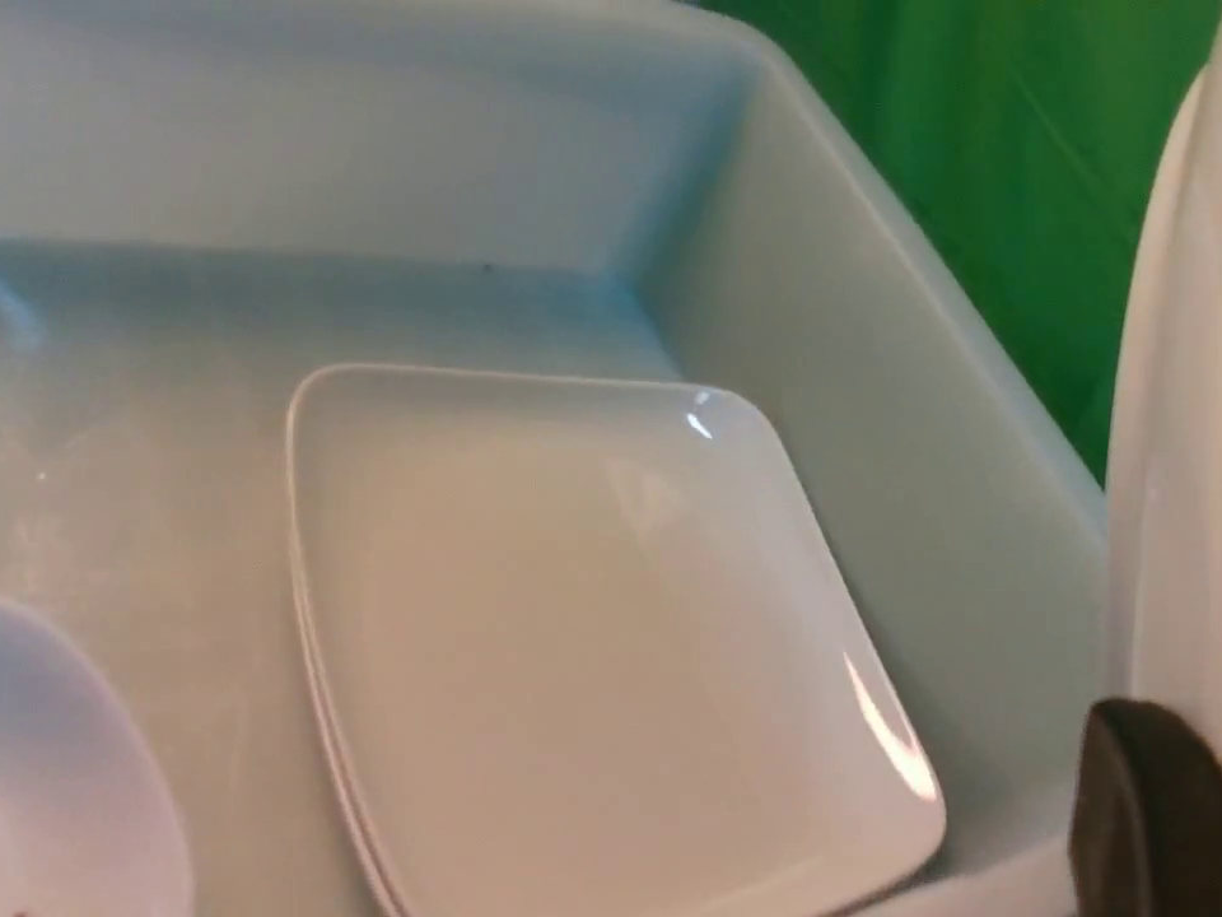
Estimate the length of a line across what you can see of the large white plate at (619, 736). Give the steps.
Actual size ≈ 22.3 cm
Opposite edges: (306, 641), (868, 641)
Apparent size = 868 - 306 = 562 px
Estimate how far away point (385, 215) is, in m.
0.499
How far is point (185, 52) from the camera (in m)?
0.410
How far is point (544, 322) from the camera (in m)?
0.542
